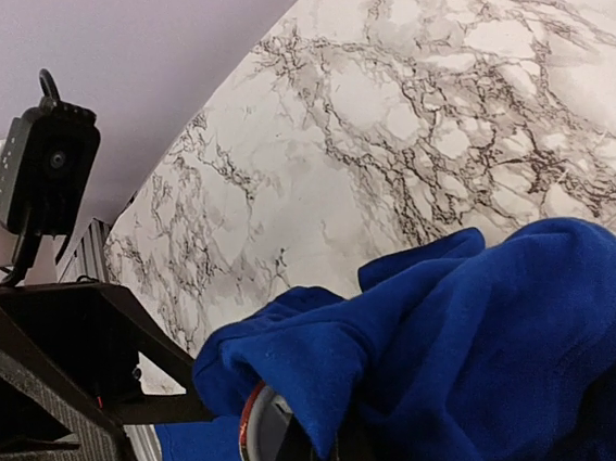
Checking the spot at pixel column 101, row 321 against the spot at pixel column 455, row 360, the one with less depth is the spot at pixel column 455, row 360.
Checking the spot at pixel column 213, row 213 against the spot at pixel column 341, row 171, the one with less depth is the spot at pixel column 341, row 171.
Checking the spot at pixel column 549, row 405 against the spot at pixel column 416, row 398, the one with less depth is the spot at pixel column 416, row 398.
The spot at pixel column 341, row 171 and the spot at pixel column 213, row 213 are 14 cm apart.
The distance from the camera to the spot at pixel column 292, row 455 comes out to 7 cm.
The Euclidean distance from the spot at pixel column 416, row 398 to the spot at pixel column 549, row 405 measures 7 cm.
